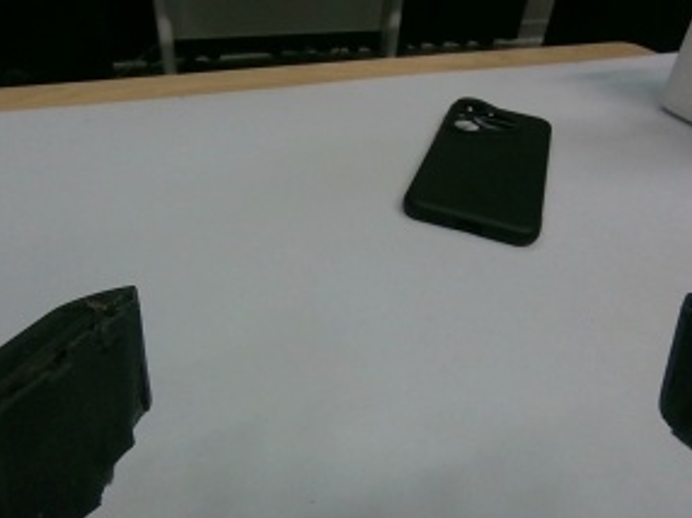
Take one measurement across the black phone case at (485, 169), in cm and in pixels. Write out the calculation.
True size ≈ 7.4 cm
Opposite edges: (425, 154), (542, 184)
Size in pixels = sqrt((542 - 425)^2 + (184 - 154)^2) = 121 px
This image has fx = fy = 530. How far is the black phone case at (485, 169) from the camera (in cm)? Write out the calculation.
Distance = focal length * true size / size in pixels = 530 * 7.4 / 121 = 32.4 cm
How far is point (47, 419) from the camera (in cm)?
6.4
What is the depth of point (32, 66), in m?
1.632
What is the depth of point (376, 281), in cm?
25.3
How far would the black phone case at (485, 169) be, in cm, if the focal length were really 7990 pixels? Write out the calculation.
Distance = focal length * true size / size in pixels = 7990 * 7.4 / 121 = 488.6 cm
